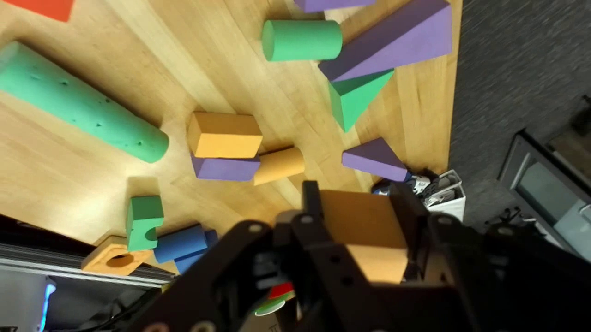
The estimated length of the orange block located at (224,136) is 0.087 m.
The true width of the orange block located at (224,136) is 0.051 m.
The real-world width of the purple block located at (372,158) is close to 0.088 m.
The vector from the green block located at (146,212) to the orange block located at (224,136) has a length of 0.161 m.
